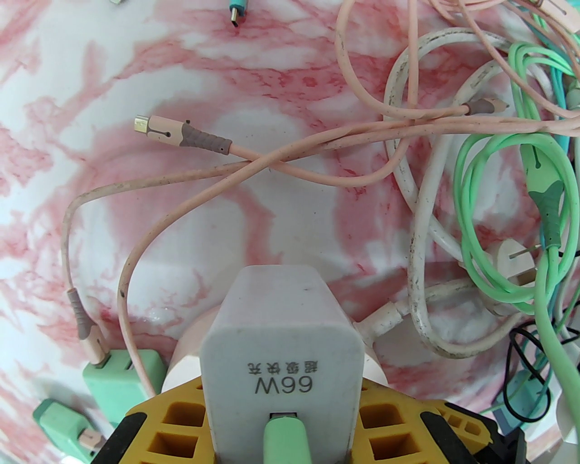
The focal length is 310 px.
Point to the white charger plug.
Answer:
[280, 326]

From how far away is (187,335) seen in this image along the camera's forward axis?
12.5cm

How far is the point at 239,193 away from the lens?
0.379 ft

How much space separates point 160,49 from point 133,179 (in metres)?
0.055

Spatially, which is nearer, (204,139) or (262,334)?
(262,334)

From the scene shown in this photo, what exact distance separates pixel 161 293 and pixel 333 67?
117 mm

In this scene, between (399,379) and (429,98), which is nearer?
(429,98)

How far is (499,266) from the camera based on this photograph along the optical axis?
0.116 m

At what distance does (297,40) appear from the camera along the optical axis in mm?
100

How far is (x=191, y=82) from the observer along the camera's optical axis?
103 mm

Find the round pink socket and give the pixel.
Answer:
[178,358]

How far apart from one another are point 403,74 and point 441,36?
3.1cm

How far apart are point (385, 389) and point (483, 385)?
0.514ft

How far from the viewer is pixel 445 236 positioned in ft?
0.392

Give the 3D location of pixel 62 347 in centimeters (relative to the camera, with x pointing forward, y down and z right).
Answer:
(13.2, 6.7, -12.8)

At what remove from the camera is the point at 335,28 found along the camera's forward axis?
9.9 centimetres

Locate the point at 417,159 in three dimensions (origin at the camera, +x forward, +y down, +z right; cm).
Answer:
(11.5, -3.1, 5.6)

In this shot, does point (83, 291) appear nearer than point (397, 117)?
No

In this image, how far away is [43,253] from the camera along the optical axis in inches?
4.61
